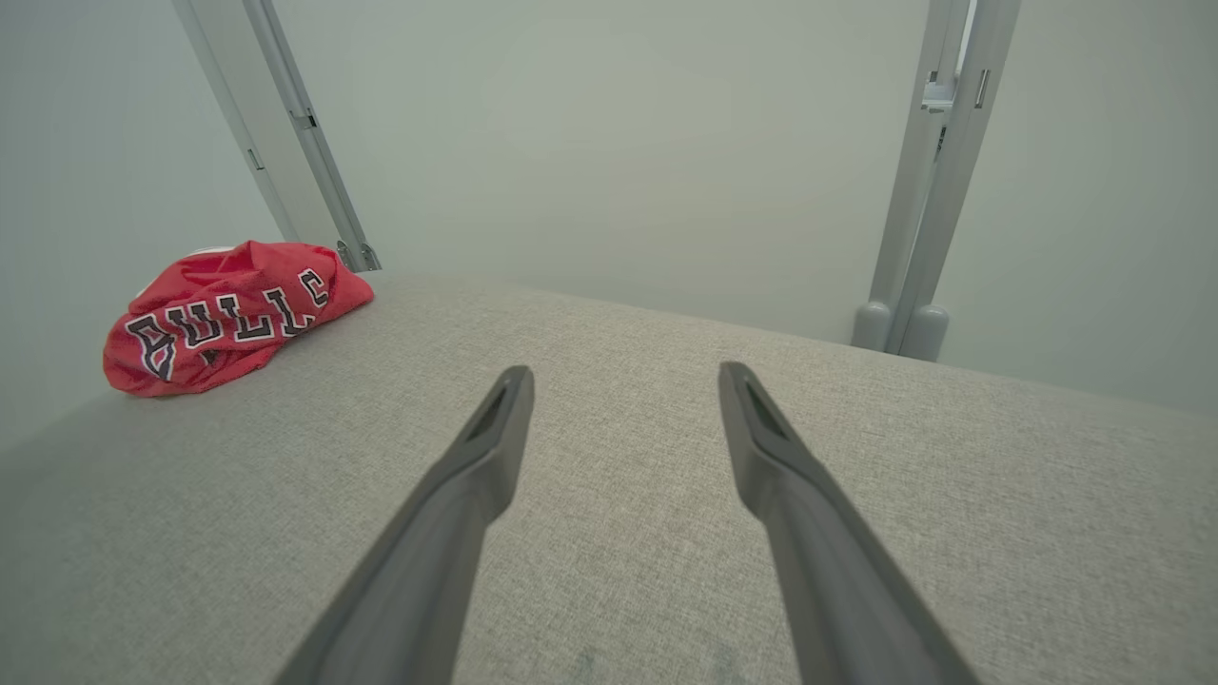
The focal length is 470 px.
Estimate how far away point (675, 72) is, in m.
0.510
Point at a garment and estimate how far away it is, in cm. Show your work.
Location: (229, 318)
Edges: (202, 252), (255, 370)
Size in pixels = √((255 − 202)² + (370 − 252)²) = 129 px
Real size ≈ 9.8 cm
Distance from the camera = focal length × real size ÷ size in pixels = 470 × 9.8 ÷ 129 = 35.7 cm
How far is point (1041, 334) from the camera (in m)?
0.463
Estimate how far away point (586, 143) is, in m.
0.595
